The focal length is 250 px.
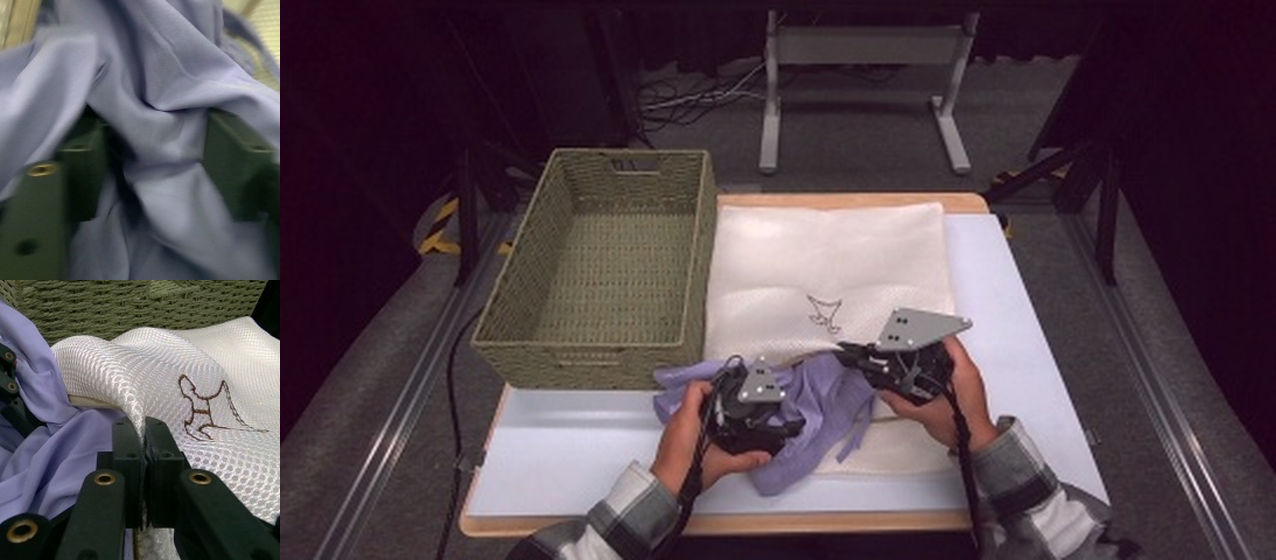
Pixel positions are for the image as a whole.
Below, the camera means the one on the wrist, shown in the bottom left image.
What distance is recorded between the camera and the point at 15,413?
6.82 inches

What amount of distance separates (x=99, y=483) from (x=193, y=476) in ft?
0.083

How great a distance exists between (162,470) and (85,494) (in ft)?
0.083

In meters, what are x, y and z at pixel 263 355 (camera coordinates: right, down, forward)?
(0.172, -0.091, 0.373)

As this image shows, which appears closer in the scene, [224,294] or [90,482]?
[90,482]

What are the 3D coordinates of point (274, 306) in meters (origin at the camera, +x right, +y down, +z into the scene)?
(0.817, -0.695, 1.621)

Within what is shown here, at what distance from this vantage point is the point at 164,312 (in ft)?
1.081

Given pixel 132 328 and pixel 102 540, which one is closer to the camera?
pixel 102 540

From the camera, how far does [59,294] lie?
0.232m

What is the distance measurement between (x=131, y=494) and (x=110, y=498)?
1.7 centimetres

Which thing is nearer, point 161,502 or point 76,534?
point 76,534

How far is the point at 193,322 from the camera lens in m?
0.375

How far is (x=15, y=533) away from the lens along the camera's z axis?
2.04 inches

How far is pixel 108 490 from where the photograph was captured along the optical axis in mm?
63

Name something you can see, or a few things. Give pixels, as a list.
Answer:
- mesh (232, 397)

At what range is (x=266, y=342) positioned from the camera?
1.260 ft

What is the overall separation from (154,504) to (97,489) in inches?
0.88

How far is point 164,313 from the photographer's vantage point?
0.331 meters
